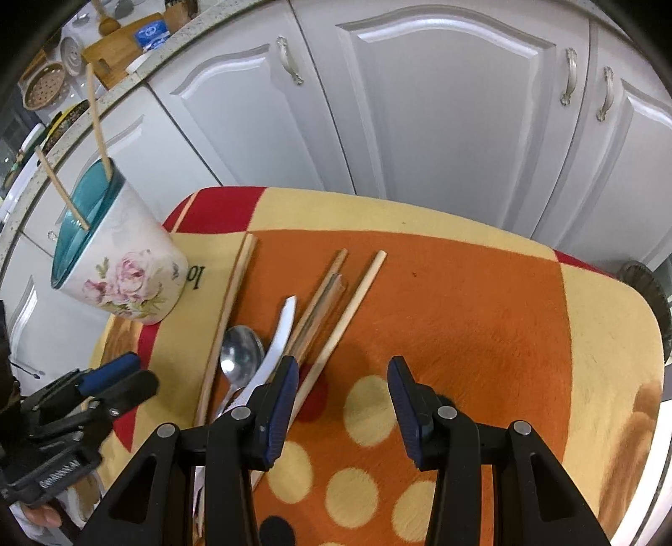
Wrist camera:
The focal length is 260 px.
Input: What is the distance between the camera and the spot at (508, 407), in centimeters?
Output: about 11.5 cm
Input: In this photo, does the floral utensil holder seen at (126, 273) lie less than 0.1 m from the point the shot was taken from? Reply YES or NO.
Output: NO
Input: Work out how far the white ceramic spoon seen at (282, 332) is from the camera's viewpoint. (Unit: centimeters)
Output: about 15.9 cm
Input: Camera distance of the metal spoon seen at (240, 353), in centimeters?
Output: about 15.3 cm
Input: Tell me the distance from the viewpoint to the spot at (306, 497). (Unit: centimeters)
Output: about 12.1 cm
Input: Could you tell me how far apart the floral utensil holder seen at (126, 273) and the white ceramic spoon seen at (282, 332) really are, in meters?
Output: about 0.139 m
